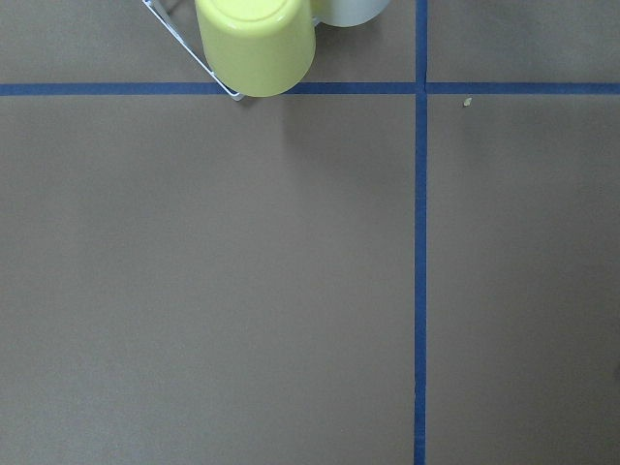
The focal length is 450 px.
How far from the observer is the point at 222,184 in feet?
1.269

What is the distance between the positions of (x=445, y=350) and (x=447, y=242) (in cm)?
9.4

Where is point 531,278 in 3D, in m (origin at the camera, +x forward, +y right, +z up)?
(0.390, 0.191, -0.038)

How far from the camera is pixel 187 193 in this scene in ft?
1.269

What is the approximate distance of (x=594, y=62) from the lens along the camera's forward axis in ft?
1.260

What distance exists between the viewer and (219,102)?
38.4 cm

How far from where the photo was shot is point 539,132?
38.6 centimetres

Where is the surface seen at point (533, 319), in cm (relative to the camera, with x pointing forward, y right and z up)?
(39.1, 19.3, -7.3)

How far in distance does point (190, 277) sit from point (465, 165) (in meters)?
0.256

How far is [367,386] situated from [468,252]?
14.5cm

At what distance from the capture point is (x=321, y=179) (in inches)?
15.22

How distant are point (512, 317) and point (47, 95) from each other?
0.443 m

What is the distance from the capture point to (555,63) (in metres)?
0.384

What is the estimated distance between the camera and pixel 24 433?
39.3 centimetres

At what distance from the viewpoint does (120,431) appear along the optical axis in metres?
0.393

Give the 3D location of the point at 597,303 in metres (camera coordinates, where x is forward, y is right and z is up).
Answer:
(0.390, 0.249, -0.060)

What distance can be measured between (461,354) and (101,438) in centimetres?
32.3

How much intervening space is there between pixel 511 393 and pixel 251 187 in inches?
11.36
